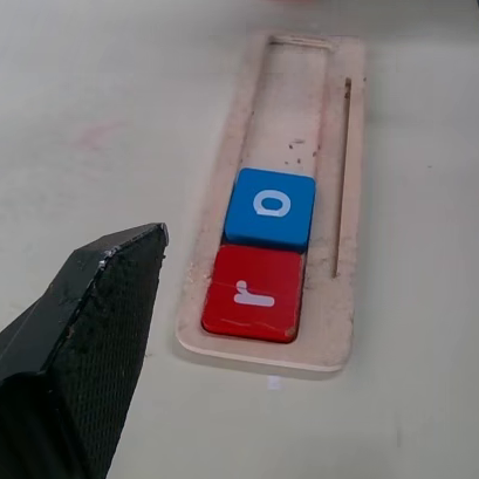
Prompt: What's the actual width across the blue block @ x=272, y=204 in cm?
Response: 3.1 cm

